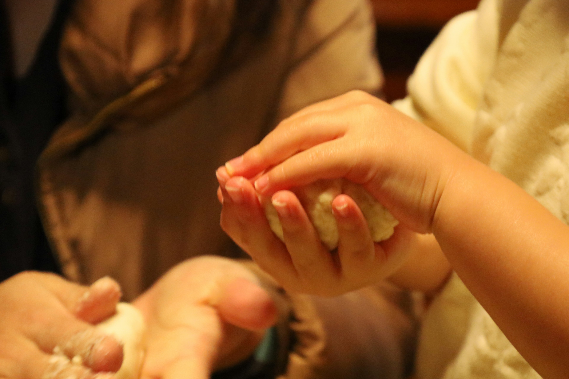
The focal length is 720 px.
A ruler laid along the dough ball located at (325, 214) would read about 2.4 inches.
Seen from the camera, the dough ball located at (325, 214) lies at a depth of 13.1 inches.
